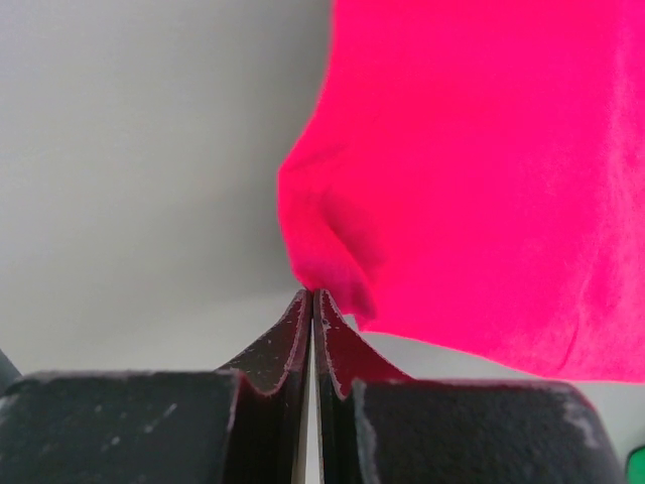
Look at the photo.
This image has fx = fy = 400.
(1) Please determine whether the spot at (143,166) is closer to the camera than the spot at (210,435). True or false?
Solution: false
(2) How far away does the spot at (250,206) sit from the point where this was shot? Round it.
Solution: 6in
(3) the depth at the spot at (594,89)? Round it.
Solution: 6in
(4) Which is farther away in this picture, the spot at (481,291) or the spot at (281,93)?
Solution: the spot at (481,291)
